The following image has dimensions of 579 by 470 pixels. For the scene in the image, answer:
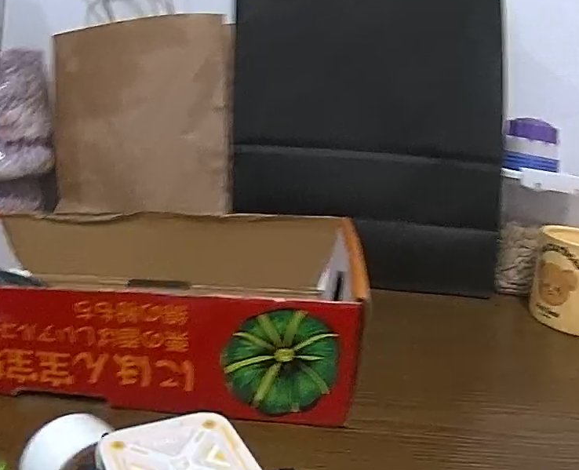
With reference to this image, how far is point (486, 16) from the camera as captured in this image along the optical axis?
1.617ft

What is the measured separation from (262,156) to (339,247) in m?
0.13

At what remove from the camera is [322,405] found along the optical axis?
11.59 inches

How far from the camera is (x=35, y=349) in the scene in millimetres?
295

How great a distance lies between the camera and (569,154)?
0.62 m

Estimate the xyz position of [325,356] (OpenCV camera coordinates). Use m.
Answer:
(0.019, 0.060, 0.287)

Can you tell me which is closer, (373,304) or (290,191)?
(373,304)

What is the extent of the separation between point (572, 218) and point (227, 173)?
13.53 inches

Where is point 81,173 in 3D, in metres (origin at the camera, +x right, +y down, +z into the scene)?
(-0.230, -0.075, 0.626)

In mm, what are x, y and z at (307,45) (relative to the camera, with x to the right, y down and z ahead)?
(21, -176, 523)

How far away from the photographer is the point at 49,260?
522mm

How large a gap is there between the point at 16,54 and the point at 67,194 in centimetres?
17.5

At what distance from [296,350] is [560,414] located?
0.18 m

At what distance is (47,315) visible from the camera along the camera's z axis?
0.29 m

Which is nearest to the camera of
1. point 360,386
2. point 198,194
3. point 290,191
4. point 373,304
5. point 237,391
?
point 237,391

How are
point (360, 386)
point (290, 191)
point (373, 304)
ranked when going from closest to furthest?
point (360, 386) < point (373, 304) < point (290, 191)

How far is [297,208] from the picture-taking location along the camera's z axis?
21.62 inches

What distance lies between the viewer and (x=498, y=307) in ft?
1.70

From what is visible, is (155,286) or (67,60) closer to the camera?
(155,286)

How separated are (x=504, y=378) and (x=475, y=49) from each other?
0.971 feet

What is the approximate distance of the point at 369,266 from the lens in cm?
54.8

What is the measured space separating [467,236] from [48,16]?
544 mm

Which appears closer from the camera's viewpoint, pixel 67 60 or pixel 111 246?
pixel 111 246
